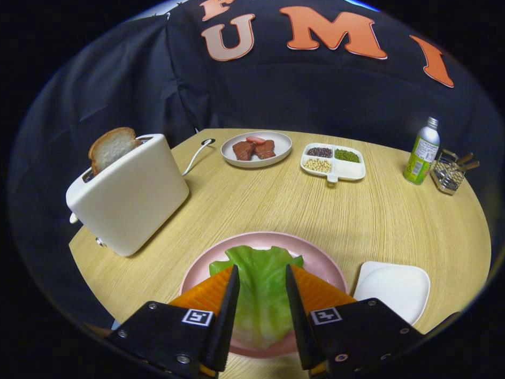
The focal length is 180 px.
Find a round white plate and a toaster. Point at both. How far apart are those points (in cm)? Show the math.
Round white plate: at (282, 141), depth ~ 51.4 cm
Toaster: at (123, 200), depth ~ 21.1 cm
Offset across the image ~ 34.3 cm
Depth offset = 51.4 - 21.1 = 30.3 cm
Total distance = sqrt(offset across the image**2 + depth offset**2) = sqrt(34.3**2 + 30.3**2) = 45.8 cm
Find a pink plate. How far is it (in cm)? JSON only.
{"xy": [320, 265], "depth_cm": 20.3}
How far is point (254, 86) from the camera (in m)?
0.645
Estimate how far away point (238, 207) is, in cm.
33.4
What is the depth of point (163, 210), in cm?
29.7
